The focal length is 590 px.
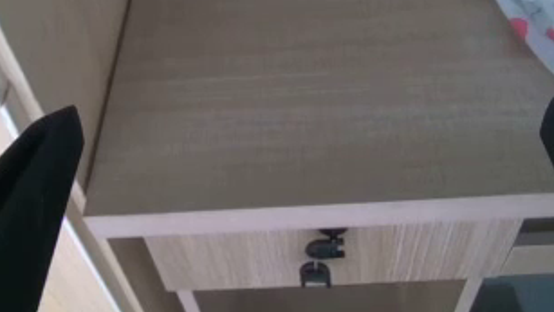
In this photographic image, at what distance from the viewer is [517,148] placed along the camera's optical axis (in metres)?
0.412

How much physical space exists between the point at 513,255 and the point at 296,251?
0.176 metres

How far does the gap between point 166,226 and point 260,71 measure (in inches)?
5.82

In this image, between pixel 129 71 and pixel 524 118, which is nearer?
pixel 524 118

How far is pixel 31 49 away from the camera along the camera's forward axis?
33.3 cm

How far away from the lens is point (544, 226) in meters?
0.454

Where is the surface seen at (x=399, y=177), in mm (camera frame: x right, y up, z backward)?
(82, -15, -404)

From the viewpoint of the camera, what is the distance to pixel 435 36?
0.488 meters

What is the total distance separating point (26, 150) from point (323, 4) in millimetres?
444

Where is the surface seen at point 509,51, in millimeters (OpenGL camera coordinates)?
(183, 82, -472)

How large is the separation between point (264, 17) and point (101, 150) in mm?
189

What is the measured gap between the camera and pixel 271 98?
45.5 centimetres

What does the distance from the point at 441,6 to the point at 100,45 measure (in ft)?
0.946

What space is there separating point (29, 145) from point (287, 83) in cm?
36.2

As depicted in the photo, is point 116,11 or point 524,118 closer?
point 524,118

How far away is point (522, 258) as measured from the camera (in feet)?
1.618

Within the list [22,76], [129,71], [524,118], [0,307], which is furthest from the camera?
[129,71]

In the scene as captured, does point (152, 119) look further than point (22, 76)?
Yes

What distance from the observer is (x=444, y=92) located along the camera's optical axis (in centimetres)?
44.9

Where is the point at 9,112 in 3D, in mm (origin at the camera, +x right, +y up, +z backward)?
(-152, 24, -326)

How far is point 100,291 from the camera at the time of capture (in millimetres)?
481

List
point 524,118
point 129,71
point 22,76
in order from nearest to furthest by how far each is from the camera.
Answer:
1. point 22,76
2. point 524,118
3. point 129,71

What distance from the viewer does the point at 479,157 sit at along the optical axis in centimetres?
41.0
